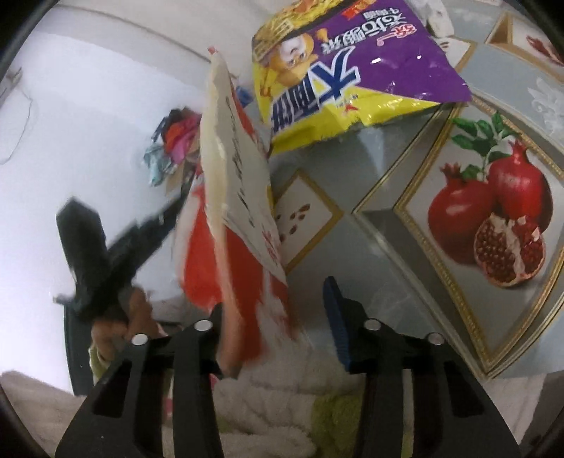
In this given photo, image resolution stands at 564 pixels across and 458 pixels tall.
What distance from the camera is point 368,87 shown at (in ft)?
0.36

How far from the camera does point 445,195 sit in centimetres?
9.5

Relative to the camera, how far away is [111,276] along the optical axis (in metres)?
0.12

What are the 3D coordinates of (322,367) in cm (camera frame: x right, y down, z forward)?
(2.3, 8.5, 12.0)

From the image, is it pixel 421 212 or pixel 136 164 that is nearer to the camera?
pixel 421 212

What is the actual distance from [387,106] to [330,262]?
10.9cm

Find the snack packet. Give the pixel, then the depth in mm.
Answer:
[345,70], 114 mm

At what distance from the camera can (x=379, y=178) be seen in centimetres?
12.8

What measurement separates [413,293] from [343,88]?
0.445ft

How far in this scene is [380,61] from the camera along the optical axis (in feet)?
0.32

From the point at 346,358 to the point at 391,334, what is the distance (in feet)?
0.07

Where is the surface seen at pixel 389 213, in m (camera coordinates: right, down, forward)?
(0.061, -0.013, 0.118)

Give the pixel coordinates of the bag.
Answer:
[239,183]

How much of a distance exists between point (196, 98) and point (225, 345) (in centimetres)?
134.2

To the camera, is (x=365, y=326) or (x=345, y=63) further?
(x=345, y=63)

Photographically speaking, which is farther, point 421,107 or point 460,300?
point 421,107

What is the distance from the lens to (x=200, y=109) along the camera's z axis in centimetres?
107.2

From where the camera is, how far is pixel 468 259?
0.08m

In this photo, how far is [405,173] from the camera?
0.12m
